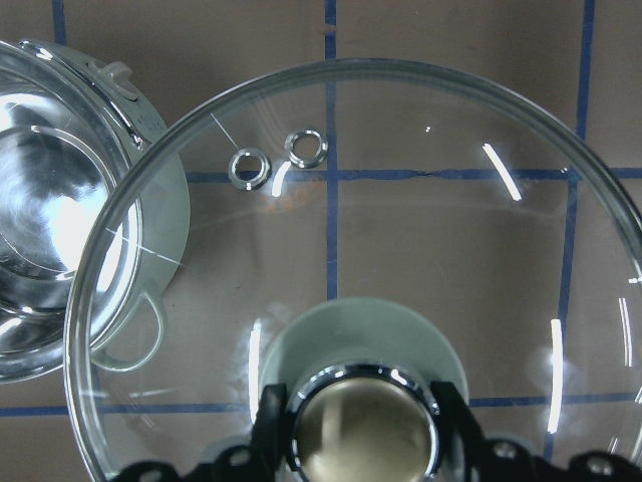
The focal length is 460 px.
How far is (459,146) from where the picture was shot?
43.6cm

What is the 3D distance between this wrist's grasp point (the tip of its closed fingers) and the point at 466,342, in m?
0.343

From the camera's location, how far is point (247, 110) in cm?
19.5

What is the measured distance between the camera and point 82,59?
324mm

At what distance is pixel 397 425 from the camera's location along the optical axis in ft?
0.435

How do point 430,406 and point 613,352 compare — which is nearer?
point 430,406

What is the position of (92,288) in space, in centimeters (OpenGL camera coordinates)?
(-9.9, -2.2, -19.6)

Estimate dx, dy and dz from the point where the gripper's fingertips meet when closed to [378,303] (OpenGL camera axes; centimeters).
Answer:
(0.7, 3.7, -0.1)

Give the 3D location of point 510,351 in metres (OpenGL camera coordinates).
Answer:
(0.188, -0.117, -0.476)

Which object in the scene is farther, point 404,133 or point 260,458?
point 404,133

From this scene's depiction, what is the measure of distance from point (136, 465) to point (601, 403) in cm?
48.1

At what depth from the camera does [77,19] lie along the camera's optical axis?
1.345ft

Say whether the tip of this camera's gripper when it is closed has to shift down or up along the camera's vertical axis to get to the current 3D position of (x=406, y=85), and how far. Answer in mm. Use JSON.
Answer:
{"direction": "up", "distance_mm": 122}

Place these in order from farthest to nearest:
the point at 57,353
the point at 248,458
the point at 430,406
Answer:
the point at 57,353 > the point at 430,406 > the point at 248,458

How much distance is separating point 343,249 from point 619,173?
27.5cm

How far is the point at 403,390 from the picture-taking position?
13.5cm

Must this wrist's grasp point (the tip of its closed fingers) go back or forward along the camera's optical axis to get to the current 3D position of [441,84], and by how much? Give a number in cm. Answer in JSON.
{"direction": "forward", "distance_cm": 2.7}

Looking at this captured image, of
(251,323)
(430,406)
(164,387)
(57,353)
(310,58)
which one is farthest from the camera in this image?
(251,323)

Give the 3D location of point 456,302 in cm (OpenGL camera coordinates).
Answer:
(13.0, -6.5, -46.5)

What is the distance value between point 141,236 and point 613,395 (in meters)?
0.459

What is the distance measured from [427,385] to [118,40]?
409mm

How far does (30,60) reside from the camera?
29.5cm

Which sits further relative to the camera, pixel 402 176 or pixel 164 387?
pixel 402 176

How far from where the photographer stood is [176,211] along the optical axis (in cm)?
37.1

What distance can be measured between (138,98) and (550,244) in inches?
15.52

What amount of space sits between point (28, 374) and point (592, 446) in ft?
1.582

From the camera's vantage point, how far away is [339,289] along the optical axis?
1.508 feet
